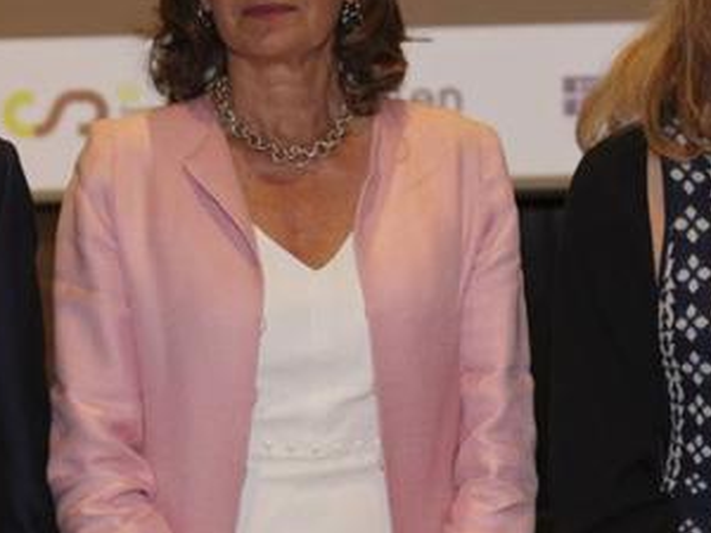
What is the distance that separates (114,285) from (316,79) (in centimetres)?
35

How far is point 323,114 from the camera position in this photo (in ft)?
8.31

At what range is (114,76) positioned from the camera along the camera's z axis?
5.06 m

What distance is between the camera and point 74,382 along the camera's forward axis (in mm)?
2407

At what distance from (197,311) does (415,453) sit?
0.97 ft

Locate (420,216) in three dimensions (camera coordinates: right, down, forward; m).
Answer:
(0.08, -0.06, 2.42)

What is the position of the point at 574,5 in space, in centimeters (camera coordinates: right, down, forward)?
(53, -63, 495)

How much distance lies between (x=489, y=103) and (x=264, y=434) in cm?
270

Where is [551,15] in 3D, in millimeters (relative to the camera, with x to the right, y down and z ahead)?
(469, -603, 4955)

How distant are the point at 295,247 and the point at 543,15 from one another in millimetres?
2666

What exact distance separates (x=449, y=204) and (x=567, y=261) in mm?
178

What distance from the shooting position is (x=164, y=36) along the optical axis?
2.61 meters

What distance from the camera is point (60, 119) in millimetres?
5067

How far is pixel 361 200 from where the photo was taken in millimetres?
2434

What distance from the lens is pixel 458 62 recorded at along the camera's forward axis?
4971 millimetres

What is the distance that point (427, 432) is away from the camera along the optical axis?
2.39 meters

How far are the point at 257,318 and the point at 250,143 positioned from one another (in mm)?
251

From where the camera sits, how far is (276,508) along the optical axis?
7.71 feet
